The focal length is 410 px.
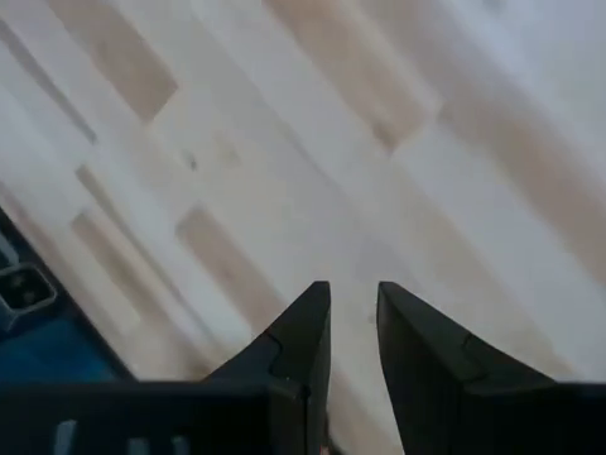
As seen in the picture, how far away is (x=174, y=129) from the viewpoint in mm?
332

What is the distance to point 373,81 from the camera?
0.894 ft

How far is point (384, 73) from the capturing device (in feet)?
0.88

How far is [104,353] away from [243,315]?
0.17 m

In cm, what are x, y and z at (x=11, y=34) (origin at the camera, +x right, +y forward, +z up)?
(-25.6, 37.1, 16.9)

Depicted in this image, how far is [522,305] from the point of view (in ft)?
0.87

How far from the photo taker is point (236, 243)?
1.092ft

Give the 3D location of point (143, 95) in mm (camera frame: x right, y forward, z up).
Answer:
(-128, 336, 106)

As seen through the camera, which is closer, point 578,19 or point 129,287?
point 578,19

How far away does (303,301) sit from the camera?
0.300 ft

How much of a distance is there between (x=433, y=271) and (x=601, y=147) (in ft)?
0.41

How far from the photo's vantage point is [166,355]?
1.255 feet

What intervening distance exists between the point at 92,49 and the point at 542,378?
0.39 metres

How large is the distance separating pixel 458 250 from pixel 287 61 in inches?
6.94

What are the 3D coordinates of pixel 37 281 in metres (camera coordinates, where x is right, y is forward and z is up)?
(-0.248, 0.392, -0.050)

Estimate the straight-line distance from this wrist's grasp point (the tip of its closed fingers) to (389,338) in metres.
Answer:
0.02

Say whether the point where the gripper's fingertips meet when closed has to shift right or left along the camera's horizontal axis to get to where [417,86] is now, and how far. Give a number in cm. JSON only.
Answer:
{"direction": "right", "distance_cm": 5.9}

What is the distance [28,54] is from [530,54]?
40.1 centimetres

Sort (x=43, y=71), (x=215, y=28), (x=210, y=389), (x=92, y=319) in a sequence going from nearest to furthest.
(x=210, y=389) → (x=215, y=28) → (x=43, y=71) → (x=92, y=319)

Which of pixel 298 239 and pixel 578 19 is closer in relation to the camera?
pixel 578 19

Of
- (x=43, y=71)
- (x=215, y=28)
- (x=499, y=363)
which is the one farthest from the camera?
(x=43, y=71)

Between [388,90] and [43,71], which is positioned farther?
[43,71]

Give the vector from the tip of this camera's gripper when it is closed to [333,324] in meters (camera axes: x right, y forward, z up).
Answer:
(0.009, 0.208, -0.055)

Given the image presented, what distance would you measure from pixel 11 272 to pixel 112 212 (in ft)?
0.37

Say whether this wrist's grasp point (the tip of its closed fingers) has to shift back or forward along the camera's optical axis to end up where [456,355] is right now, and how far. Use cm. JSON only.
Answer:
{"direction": "back", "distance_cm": 4.2}

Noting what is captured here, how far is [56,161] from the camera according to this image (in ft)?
1.25

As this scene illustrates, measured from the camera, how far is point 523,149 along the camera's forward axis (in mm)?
249
